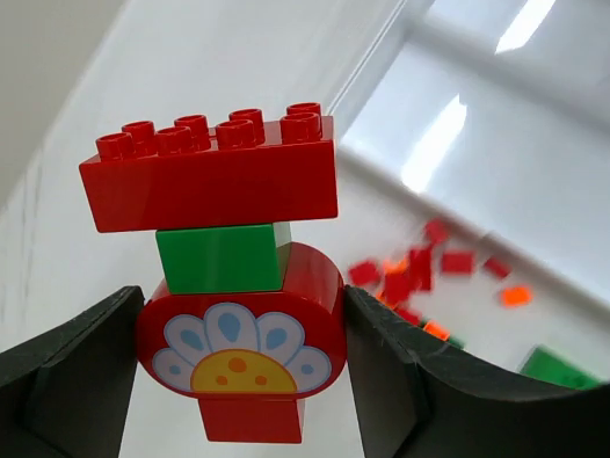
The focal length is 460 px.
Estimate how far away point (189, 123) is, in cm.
11.5
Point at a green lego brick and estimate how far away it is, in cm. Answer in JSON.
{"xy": [233, 259], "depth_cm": 11.7}
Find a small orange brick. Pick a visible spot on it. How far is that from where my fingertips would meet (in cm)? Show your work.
Where the fingertips would meet: pixel (240, 297), depth: about 14.9 cm
Small orange brick: pixel (516, 296), depth: about 30.0 cm
Forward = object depth - fingertip depth = 30.0 - 14.9 = 15.1 cm
Right of the fingertips: about 17.8 cm
Down from the fingertips: about 1.6 cm
Total distance = sqrt(forward^2 + right^2 + down^2) = sqrt(15.1^2 + 17.8^2 + 1.6^2) = 23.4 cm
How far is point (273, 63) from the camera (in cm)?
38.9
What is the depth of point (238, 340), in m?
0.128
